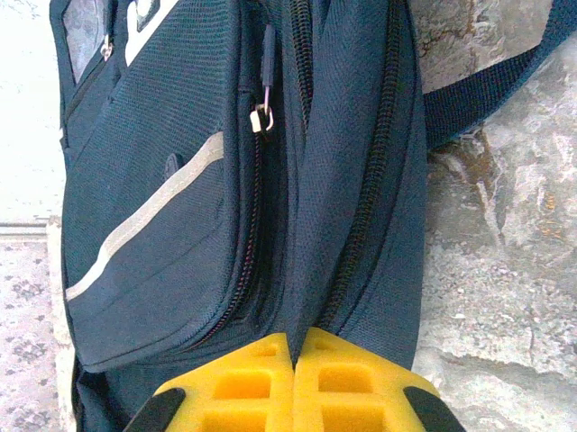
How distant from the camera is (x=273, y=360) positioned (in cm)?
7.4

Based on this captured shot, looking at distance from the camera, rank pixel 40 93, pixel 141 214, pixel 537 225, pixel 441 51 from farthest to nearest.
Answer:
1. pixel 40 93
2. pixel 141 214
3. pixel 441 51
4. pixel 537 225

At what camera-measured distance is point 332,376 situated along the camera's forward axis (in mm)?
72

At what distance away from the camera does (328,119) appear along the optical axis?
0.287 feet

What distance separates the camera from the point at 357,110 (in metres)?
0.088

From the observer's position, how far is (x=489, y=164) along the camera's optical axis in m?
0.121

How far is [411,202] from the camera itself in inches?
4.18

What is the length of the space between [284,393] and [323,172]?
5.0 centimetres

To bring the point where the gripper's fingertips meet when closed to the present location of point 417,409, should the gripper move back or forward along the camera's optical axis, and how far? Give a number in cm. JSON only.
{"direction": "back", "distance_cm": 3.7}

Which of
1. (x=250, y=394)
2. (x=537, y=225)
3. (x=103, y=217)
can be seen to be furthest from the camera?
(x=103, y=217)

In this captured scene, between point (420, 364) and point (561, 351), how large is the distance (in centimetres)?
4.7

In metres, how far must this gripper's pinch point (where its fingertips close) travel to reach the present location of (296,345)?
0.016

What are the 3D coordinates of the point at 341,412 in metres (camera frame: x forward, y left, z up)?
(0.058, -0.009, -0.033)

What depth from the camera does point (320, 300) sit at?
91 mm

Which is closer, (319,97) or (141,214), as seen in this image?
(319,97)

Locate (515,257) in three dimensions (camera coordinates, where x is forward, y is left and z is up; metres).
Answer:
(0.115, -0.074, -0.014)

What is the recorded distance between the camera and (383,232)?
0.105 metres

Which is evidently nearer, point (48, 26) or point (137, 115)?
point (137, 115)

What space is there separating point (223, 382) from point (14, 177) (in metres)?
0.685

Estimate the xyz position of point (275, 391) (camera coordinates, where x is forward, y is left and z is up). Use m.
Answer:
(0.063, 0.003, -0.032)

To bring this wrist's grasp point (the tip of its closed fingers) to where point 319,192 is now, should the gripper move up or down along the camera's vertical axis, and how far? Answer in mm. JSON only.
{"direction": "up", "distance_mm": 41}

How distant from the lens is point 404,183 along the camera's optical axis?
0.342 ft

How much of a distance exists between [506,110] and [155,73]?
14.8cm

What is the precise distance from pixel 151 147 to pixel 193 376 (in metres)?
0.128

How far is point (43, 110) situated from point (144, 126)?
0.418m

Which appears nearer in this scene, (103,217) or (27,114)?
(103,217)

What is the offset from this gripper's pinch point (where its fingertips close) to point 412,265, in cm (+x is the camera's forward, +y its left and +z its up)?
(1.6, -3.7, 2.0)
